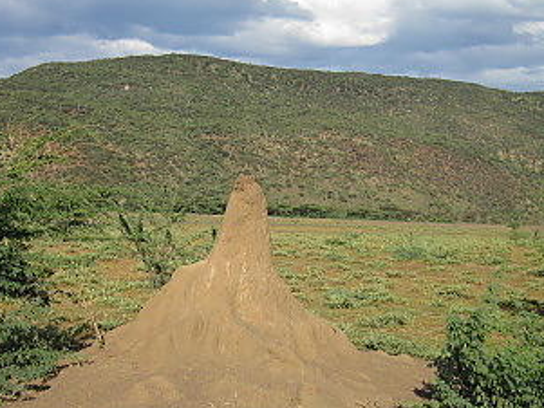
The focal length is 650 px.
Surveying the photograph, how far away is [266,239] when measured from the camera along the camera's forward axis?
11092 millimetres

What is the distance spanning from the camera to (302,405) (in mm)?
9017

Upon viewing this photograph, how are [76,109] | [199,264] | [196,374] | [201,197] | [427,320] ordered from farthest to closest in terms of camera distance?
[76,109], [201,197], [427,320], [199,264], [196,374]

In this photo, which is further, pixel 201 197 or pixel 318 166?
pixel 318 166

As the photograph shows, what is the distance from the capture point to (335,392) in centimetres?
944

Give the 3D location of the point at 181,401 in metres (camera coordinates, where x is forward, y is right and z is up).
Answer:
(9.04, -1.28, -2.81)

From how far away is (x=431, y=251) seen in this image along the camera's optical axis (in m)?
33.2

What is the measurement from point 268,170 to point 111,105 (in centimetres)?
2172

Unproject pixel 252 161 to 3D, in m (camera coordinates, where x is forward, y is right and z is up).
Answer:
(74.23, -2.27, 4.75)

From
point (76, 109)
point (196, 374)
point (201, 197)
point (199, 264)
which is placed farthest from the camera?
point (76, 109)

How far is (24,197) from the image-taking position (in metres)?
10.5

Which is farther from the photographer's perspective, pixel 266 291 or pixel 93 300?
pixel 93 300

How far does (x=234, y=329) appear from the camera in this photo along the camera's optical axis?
33.1ft

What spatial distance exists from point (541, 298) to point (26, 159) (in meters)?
17.5

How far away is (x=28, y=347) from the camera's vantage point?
10.6 meters

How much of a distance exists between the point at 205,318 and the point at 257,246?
1523mm

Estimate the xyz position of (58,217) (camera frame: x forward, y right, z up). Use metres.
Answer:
(10.82, -3.57, -0.24)

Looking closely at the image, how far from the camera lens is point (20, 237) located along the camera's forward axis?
34.9 ft

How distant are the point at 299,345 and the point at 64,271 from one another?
15694mm

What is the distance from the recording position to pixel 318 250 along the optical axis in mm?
34146

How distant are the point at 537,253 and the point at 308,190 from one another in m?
36.3

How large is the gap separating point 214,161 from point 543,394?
63506mm

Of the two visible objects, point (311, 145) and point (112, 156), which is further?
point (311, 145)
